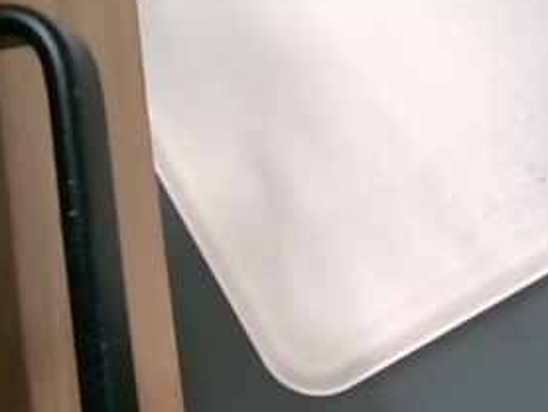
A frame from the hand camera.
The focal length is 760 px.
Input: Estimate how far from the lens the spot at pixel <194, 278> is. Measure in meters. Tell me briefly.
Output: From where the picture was taken, the spot at pixel <194, 278> is about 0.441 m away.
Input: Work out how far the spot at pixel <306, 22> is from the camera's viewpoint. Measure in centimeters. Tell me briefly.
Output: From where the picture was taken, the spot at pixel <306, 22> is about 41.8 cm away.
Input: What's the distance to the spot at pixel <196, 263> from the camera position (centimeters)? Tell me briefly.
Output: Relative to the camera, the spot at pixel <196, 263> sits at a depth of 44.1 cm.
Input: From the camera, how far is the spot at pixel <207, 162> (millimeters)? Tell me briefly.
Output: The camera is separated from the spot at pixel <207, 162> by 437 mm.
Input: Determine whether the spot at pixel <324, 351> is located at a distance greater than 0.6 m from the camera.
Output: Nope
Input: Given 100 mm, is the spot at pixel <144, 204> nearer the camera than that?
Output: Nope
